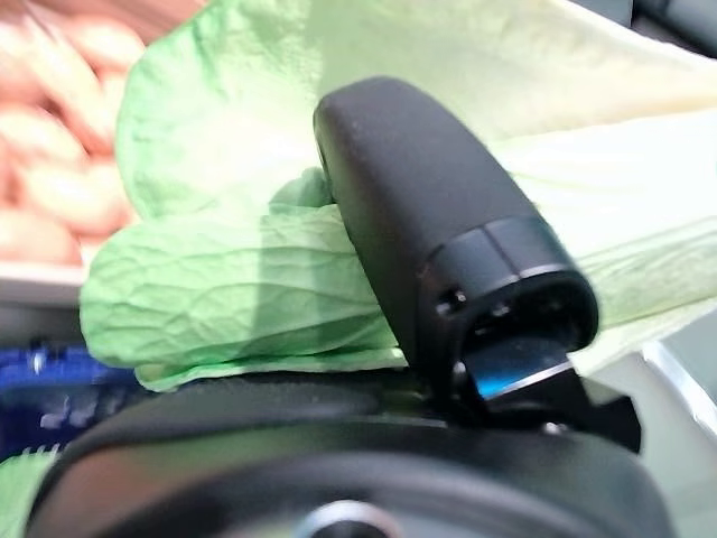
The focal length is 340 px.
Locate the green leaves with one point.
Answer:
(223, 280)

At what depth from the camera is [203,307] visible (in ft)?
0.284

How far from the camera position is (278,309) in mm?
86

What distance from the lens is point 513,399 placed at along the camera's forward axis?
5.3 centimetres
